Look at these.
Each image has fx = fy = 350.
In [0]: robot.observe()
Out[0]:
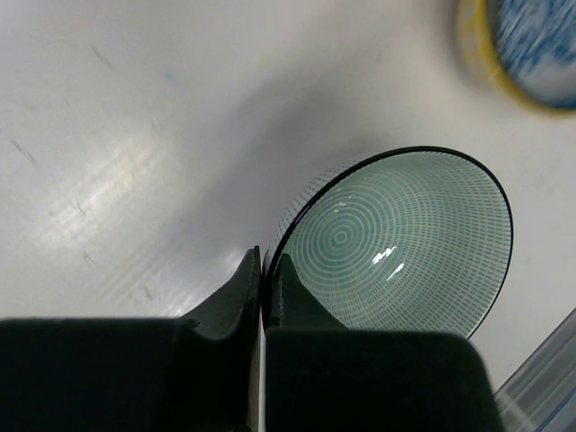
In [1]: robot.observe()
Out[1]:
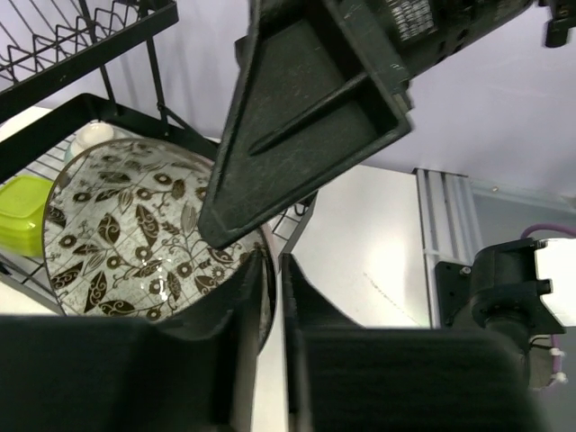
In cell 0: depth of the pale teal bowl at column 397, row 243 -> About 17.9 cm
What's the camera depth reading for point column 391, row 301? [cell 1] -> About 44.9 cm
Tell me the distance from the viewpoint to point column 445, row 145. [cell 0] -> About 23.6 cm
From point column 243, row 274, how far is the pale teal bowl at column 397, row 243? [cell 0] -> About 9.6 cm
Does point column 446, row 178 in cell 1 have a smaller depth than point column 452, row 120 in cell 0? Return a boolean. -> False
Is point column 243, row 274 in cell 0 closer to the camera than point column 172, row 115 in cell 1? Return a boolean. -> True
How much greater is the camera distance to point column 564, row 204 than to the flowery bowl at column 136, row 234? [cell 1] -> About 40.8 cm
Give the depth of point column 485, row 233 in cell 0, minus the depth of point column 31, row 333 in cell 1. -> 12.3 cm
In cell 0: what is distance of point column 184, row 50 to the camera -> About 18.6 cm
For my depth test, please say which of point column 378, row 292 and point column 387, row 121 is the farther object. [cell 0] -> Point column 387, row 121
